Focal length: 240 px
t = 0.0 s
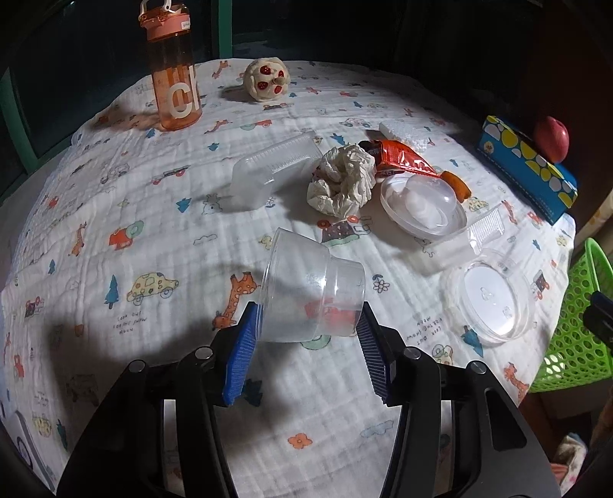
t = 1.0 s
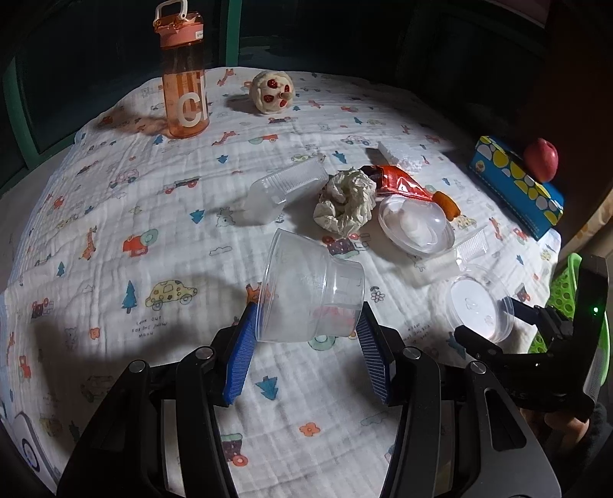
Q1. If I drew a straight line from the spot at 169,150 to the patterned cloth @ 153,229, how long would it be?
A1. 16.3 cm

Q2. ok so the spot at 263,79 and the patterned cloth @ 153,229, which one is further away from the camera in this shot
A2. the spot at 263,79

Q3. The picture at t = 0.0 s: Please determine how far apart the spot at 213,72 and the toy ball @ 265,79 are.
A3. 21.0 cm

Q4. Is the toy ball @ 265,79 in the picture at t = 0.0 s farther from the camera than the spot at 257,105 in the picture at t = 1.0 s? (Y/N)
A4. N

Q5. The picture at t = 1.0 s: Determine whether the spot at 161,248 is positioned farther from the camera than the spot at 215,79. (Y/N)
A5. N

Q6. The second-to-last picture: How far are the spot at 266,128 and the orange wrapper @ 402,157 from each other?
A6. 20.4 cm

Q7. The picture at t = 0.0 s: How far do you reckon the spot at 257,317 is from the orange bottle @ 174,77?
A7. 34.7 cm

